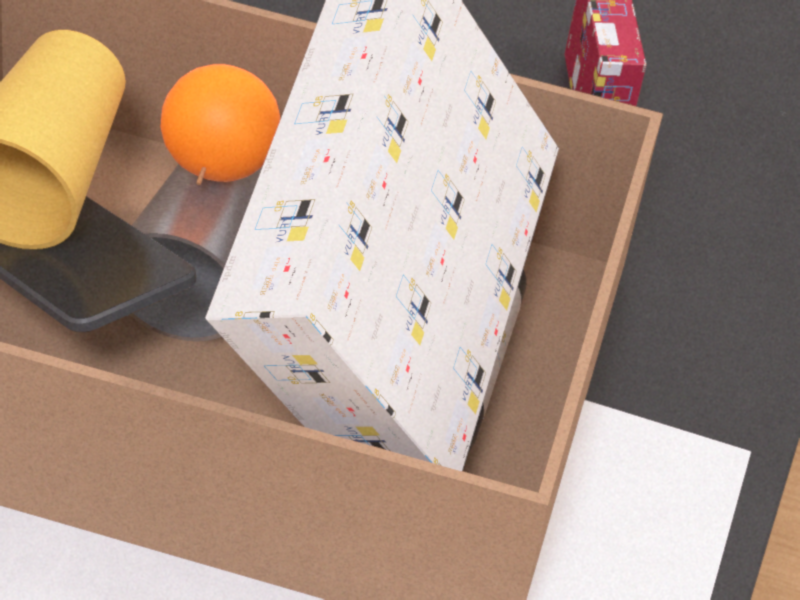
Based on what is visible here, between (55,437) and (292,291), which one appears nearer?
(292,291)

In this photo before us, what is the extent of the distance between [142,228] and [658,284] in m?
0.321

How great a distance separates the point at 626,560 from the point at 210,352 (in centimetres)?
26.0

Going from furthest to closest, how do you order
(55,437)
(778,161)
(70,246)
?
(778,161) > (70,246) > (55,437)

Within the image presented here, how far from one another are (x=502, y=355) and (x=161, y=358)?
0.623 ft

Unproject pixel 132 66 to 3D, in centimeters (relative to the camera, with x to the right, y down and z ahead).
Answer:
(-15.9, -13.9, 134.6)

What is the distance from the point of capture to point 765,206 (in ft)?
4.626

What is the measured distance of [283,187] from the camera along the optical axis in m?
1.086

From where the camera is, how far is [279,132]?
3.646 ft

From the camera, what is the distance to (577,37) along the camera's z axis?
1.451 m

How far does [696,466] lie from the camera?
4.106 feet

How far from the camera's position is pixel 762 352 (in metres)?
1.321

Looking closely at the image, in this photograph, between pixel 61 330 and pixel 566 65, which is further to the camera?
pixel 566 65

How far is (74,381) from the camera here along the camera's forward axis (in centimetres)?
109.4

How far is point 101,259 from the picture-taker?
1.189 meters

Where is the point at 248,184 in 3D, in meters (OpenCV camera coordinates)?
(-0.085, -0.065, 1.270)

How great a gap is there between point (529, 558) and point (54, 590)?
0.801 ft

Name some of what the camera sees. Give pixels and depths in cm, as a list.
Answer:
- box (605, 51): 138.6 cm
- cup (56, 130): 116.7 cm
